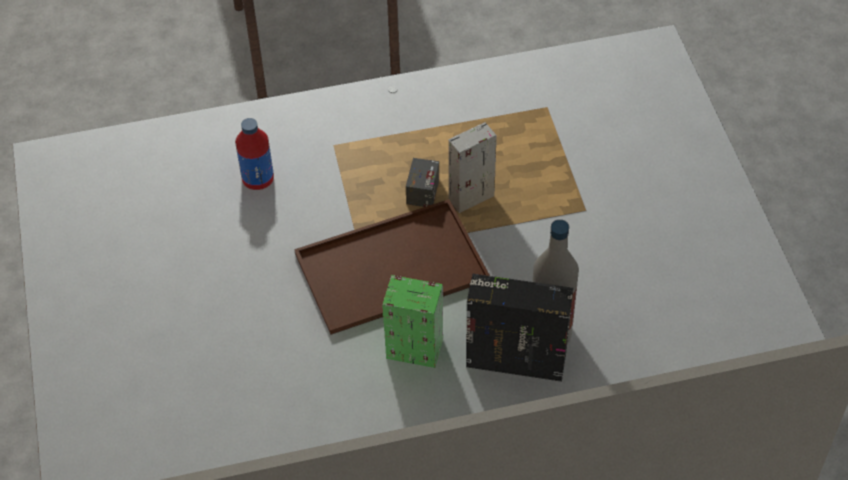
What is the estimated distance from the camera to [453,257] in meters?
2.717

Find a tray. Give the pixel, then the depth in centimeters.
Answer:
(382, 252), 272.6 centimeters

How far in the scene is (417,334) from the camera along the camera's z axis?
2505 mm

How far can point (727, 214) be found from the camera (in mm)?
2774

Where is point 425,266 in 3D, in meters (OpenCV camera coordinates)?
(0.003, 0.048, 2.705)

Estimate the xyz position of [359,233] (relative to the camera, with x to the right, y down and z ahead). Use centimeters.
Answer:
(-12.0, -1.2, 275.0)

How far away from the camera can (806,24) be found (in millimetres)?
4268

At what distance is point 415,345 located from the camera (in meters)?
2.533

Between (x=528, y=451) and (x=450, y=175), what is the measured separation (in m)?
0.563

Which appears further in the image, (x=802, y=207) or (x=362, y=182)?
(x=802, y=207)

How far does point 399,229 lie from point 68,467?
736 mm

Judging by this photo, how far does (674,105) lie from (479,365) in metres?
0.736

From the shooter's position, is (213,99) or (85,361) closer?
(85,361)

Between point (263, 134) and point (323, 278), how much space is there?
296 mm

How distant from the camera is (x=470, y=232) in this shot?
2757mm

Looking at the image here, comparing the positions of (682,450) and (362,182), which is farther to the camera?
(362,182)

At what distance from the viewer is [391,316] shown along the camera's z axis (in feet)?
8.138

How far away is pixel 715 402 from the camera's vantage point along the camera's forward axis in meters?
2.470
